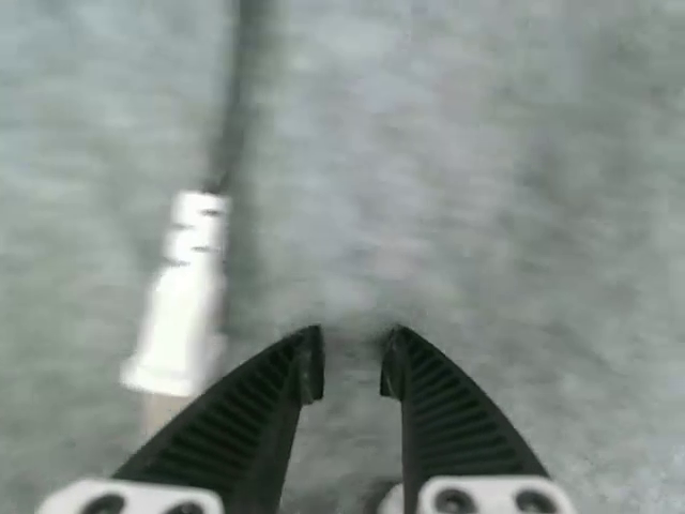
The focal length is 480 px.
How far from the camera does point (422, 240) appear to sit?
0.108 m

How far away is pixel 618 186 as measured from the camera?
0.356ft

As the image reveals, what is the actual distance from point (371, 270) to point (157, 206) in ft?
0.154

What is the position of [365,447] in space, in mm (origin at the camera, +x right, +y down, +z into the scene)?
(3, 51, 129)

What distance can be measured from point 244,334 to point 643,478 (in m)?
0.130

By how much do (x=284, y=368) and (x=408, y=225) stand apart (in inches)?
1.64

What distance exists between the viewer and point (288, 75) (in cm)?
9.1

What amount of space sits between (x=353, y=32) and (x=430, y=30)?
15 millimetres

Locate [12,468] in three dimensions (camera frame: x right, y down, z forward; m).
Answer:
(-0.085, 0.053, 0.119)

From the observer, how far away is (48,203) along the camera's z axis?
9.4cm

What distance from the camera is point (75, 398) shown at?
0.371ft

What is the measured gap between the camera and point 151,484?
76 millimetres

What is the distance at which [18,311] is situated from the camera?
0.103 metres

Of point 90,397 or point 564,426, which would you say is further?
point 564,426

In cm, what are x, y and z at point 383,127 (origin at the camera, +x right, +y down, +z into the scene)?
(0.6, -2.6, 9.7)

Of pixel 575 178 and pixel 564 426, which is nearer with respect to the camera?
pixel 575 178

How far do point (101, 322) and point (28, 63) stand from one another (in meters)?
0.053

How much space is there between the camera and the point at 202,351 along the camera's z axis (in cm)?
10.8

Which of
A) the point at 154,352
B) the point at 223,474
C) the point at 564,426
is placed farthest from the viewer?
the point at 564,426

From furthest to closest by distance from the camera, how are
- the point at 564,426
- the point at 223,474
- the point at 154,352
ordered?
the point at 564,426 → the point at 154,352 → the point at 223,474

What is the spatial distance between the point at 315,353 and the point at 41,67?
7.6 centimetres

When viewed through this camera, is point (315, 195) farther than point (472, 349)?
No

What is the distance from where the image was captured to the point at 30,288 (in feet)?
0.331
